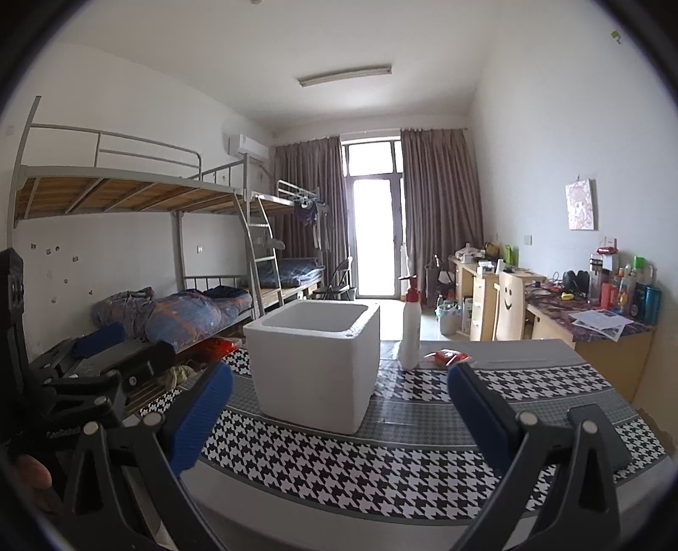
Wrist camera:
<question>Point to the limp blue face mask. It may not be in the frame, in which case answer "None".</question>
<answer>None</answer>
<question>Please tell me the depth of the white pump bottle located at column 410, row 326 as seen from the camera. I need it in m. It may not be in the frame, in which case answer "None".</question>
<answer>0.50</answer>
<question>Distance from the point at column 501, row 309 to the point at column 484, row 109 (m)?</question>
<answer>2.77</answer>
